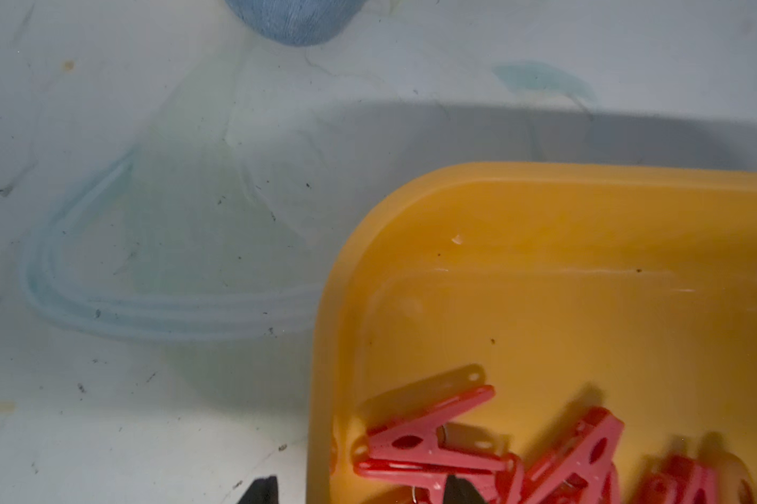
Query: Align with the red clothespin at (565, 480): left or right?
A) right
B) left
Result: A) right
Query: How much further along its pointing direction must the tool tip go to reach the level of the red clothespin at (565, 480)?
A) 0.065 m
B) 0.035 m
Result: B) 0.035 m
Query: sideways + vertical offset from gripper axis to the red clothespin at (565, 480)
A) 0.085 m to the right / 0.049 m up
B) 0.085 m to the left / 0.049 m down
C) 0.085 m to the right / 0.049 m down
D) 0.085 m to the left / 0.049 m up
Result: C) 0.085 m to the right / 0.049 m down
